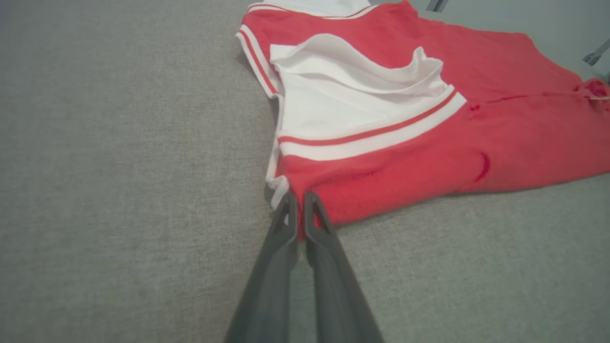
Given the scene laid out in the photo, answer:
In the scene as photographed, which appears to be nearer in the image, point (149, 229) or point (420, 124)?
point (149, 229)

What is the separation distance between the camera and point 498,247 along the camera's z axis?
0.477 ft

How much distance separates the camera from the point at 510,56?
26.3cm

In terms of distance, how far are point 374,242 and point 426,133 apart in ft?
0.264

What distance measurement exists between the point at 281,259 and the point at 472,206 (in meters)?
0.146

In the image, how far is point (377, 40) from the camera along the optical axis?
22.3 centimetres

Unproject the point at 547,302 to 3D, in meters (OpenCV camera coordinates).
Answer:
(0.153, 0.077, 0.137)

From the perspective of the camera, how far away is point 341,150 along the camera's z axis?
132mm

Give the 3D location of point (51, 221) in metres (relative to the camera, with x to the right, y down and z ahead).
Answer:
(-0.115, 0.018, 0.100)

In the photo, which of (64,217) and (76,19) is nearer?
(64,217)

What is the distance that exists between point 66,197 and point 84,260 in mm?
34

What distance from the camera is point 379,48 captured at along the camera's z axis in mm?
215

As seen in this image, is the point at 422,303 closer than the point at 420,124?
Yes

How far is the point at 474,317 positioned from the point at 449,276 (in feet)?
0.082

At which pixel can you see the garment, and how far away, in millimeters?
(523, 143), 167 millimeters

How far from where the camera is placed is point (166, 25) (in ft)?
0.662

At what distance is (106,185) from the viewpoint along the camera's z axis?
0.114m

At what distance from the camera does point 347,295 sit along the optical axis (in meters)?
0.060
